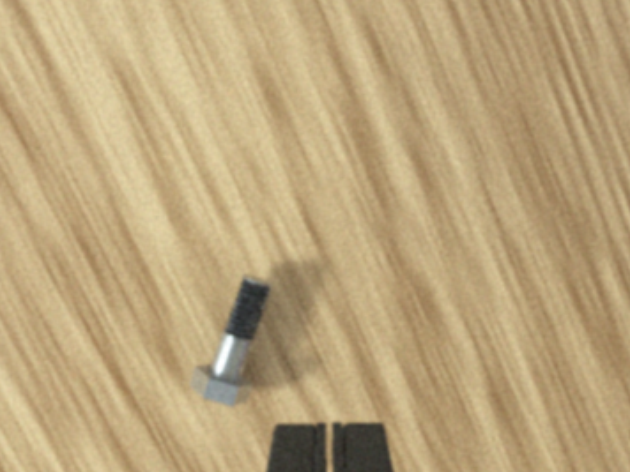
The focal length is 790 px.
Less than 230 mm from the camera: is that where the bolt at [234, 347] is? yes
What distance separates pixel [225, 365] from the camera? I'd estimate 184 mm.
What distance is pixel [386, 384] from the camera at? About 199 mm from the camera.
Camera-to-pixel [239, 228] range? Approximately 192 mm.
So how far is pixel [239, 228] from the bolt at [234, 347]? ~29 mm
